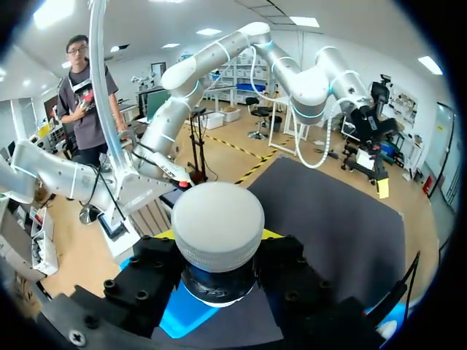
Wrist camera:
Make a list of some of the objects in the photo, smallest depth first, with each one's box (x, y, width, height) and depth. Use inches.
black tripod: [188, 108, 20, 76], 62.2 in
black office chair: [245, 97, 25, 43], 93.7 in
white plastic bin: [184, 112, 40, 18], 106.7 in
white plastic bin: [222, 107, 18, 15], 118.0 in
white plastic bin: [237, 54, 10, 10], 142.3 in
blue storage bin: [237, 84, 29, 8], 149.2 in
white storage shelf: [212, 53, 63, 51], 153.4 in
white plastic bin: [236, 95, 9, 9], 163.6 in

